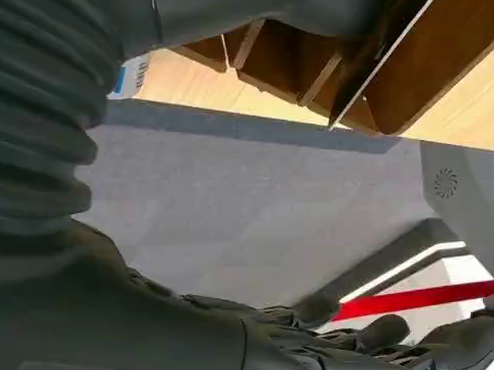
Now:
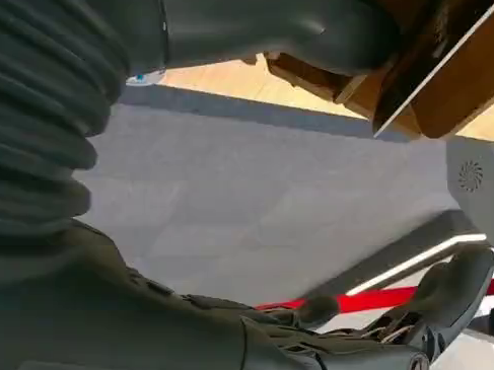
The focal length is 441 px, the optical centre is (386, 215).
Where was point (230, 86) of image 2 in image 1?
[204, 98]
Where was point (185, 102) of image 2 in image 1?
[159, 120]
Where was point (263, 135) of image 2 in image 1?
[239, 150]
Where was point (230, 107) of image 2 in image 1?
[205, 124]
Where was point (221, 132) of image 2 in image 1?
[197, 148]
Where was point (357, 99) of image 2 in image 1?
[318, 100]
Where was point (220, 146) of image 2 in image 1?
[196, 162]
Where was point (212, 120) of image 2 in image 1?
[187, 136]
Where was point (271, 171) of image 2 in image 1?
[249, 186]
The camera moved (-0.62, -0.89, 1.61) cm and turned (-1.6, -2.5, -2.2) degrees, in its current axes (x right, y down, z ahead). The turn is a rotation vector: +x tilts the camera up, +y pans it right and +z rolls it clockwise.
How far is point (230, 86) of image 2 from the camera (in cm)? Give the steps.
Same point in image 1: (204, 98)
Lens distortion: small
Corrected for the turn = (204, 98) rotated by (1.6, 2.5, 2.2) degrees = (230, 80)
Shift in y = 80 - 86 = -6 px, too small to triangulate
Depth by eye ~ 30.0 cm
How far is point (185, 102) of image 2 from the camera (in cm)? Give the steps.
Same point in image 1: (159, 120)
Lens distortion: small
Corrected for the turn = (159, 120) rotated by (1.6, 2.5, 2.2) degrees = (185, 101)
Shift in y = 101 - 102 = -1 px, too small to triangulate
Depth by eye ~ 155.5 cm
